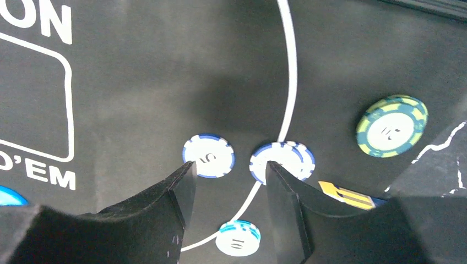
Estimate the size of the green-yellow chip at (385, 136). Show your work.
Real size ≈ 3.9 cm
Edges: (376, 156), (403, 102)
Apparent size = √((403 − 376)² + (156 − 102)²) = 60 px
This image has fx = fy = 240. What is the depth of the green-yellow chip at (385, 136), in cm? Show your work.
Distance = focal length × real size / apparent size = 240 × 3.9 / 60 = 15.6 cm
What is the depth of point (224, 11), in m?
0.133
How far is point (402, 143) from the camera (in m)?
0.156
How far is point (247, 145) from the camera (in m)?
0.178
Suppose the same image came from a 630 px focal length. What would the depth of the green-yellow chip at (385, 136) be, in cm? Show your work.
Distance = focal length × real size / apparent size = 630 × 3.9 / 60 = 41.0 cm
